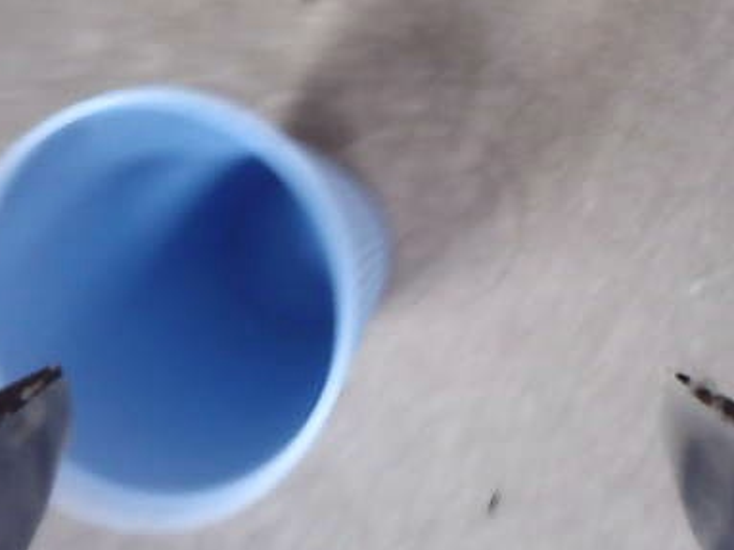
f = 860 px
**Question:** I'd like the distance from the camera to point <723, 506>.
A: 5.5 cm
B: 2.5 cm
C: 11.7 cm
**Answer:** C: 11.7 cm

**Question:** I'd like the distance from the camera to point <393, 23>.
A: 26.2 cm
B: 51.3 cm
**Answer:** A: 26.2 cm

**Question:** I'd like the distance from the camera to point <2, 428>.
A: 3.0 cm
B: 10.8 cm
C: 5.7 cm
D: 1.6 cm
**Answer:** B: 10.8 cm

